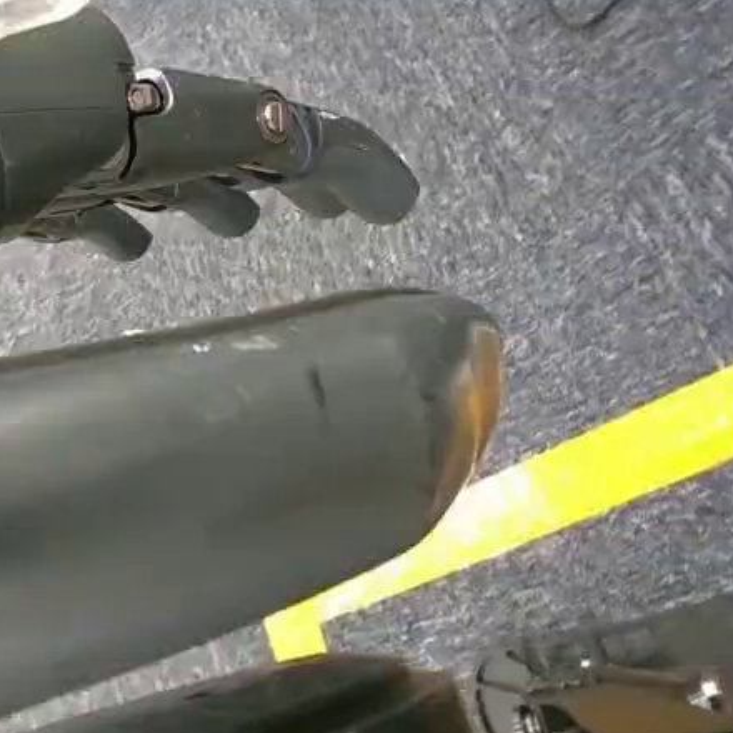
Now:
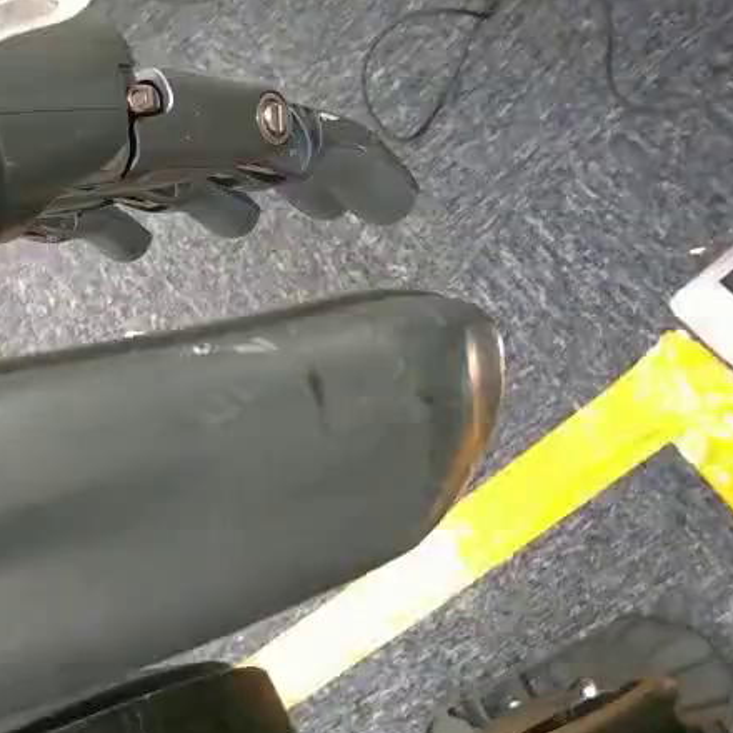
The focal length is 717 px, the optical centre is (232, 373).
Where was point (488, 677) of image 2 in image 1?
[555, 627]
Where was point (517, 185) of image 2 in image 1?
[705, 98]
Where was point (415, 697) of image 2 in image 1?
[472, 631]
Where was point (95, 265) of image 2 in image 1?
hidden
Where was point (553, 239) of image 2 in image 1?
out of view
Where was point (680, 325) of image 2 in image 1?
out of view
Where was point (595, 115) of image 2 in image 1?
out of view
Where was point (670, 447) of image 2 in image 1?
out of view
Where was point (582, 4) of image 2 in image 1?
out of view
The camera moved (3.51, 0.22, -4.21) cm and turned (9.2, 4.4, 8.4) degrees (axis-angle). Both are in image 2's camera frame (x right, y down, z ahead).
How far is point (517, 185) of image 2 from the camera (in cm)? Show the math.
Same point in image 1: (705, 98)
Lens distortion: too large to triangulate
Estimated depth ≈ 64.7 cm
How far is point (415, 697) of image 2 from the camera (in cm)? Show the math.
Same point in image 1: (472, 631)
Lens distortion: small
Corrected for the turn = (472, 631) rotated by (-9.2, -4.4, -8.4) degrees = (472, 724)
Parallax in x = 472 - 415 = 57 px
Pixels from centre = 472 - 232 = 240 px
Depth = (focal length · move right - pixels from centre · move ahead) / parallax = (717 · 3.51 - 240 · (-4.21)) / 57 = (2516.67 - (-1010.4)) / 57 = 3527.07 / 57 = 61.9 cm
